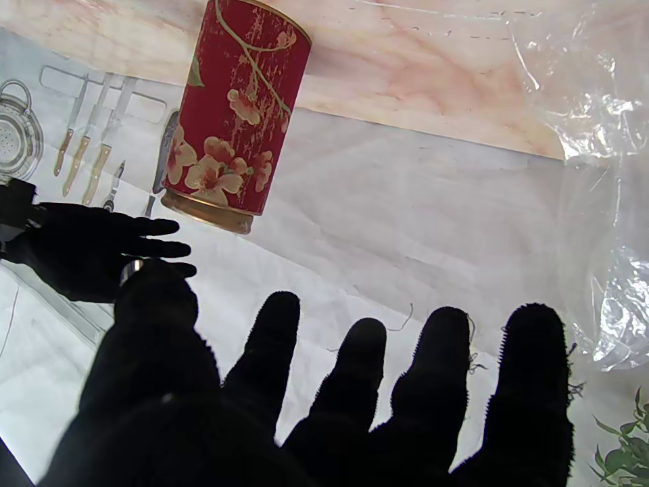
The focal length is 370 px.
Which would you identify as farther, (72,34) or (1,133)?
(1,133)

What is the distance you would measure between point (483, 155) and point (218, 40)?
358 mm

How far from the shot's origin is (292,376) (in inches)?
21.30

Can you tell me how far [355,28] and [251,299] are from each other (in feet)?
1.35

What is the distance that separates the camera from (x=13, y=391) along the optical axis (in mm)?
775

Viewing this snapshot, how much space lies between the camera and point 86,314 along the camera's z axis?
0.72 m

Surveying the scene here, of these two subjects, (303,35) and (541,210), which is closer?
(303,35)

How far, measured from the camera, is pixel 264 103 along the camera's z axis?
29.9 cm

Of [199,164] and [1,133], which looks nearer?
[199,164]

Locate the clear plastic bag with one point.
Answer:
(629, 175)

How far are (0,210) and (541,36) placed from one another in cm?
36.5

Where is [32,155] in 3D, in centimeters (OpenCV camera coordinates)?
(-69.6, -20.9, 84.3)

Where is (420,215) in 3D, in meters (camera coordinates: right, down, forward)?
(0.130, -0.038, 0.510)

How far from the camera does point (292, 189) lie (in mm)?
582

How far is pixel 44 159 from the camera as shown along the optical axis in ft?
2.72

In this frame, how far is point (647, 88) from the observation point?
166 millimetres

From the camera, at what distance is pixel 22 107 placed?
2.847ft

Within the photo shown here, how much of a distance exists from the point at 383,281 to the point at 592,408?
26.7 cm
